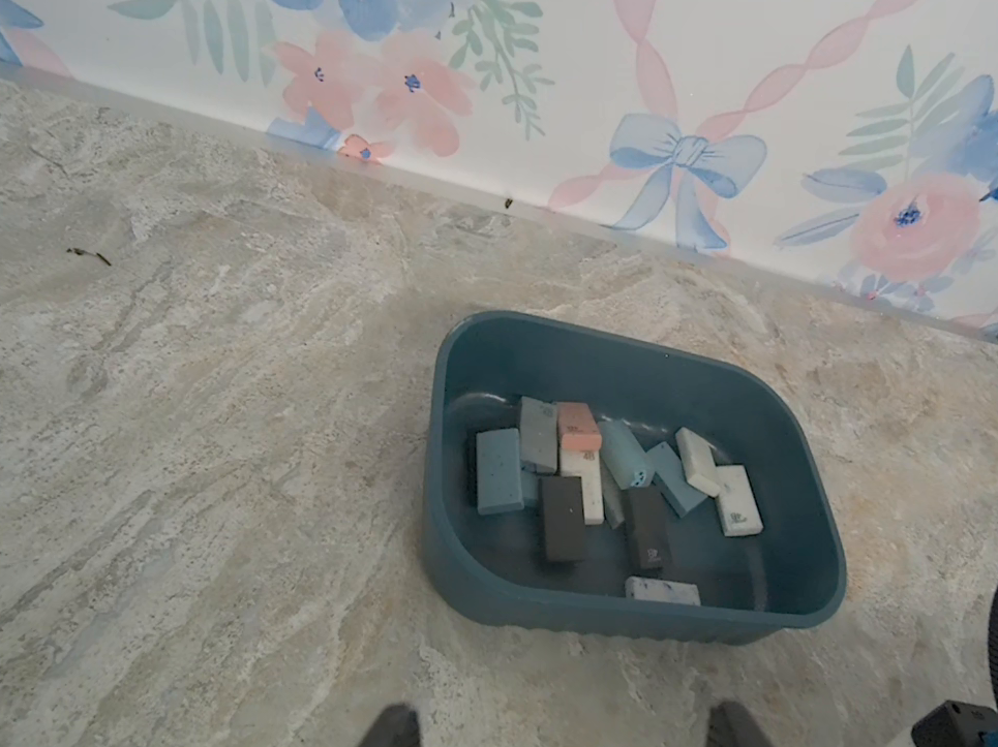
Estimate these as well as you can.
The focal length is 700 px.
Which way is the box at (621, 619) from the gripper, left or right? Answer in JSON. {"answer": "right"}
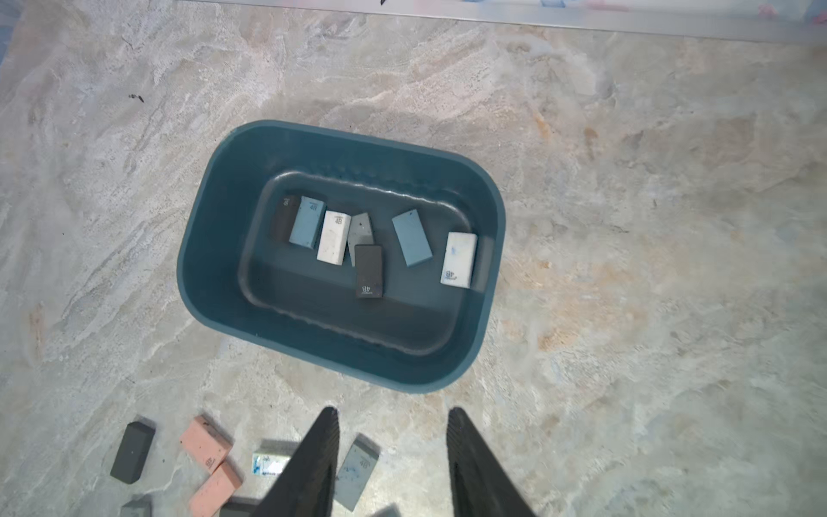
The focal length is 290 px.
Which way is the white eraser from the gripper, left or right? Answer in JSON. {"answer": "right"}
